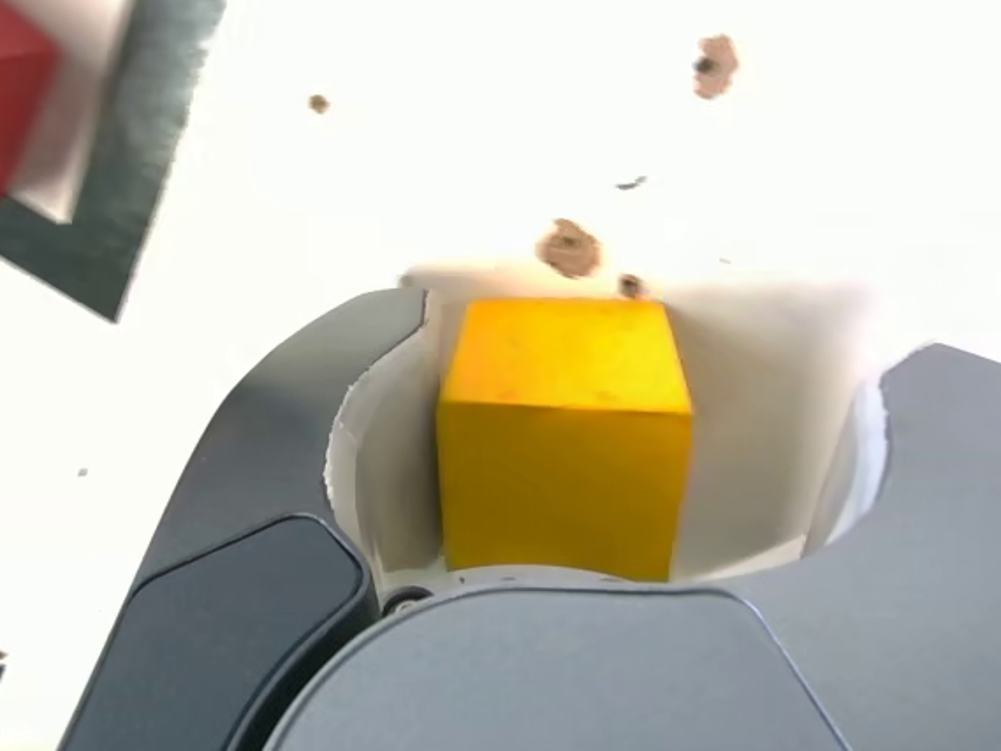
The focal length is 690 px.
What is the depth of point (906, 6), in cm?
10.7
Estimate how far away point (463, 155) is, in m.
0.130
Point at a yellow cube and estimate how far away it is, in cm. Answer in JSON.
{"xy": [563, 433], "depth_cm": 10.8}
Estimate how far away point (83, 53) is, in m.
0.134
